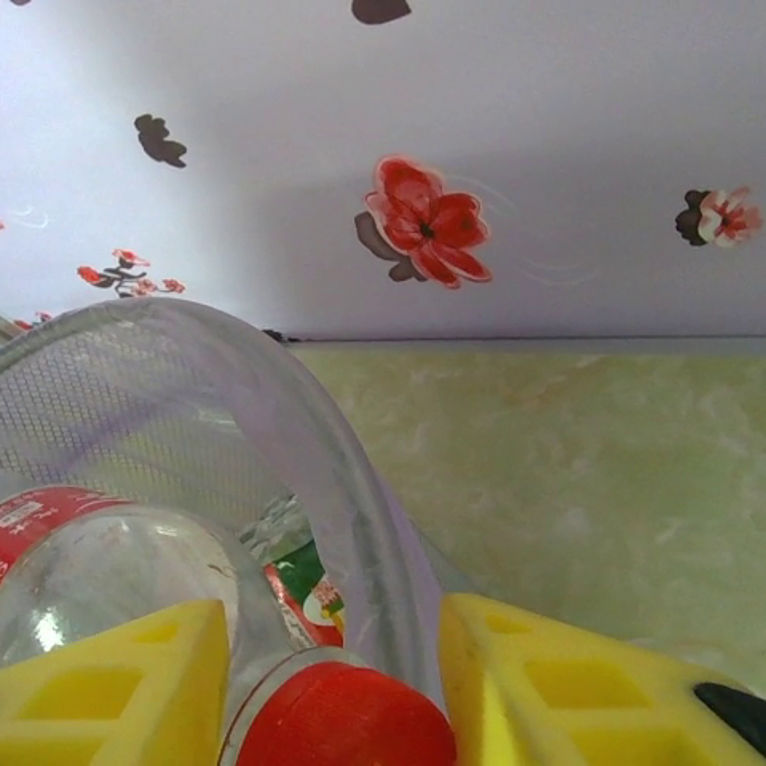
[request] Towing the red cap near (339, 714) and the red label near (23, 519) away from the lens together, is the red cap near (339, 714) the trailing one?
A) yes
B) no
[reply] A) yes
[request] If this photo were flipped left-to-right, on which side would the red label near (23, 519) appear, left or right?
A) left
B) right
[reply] B) right
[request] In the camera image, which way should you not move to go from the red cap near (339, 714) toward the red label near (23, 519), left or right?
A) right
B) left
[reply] A) right
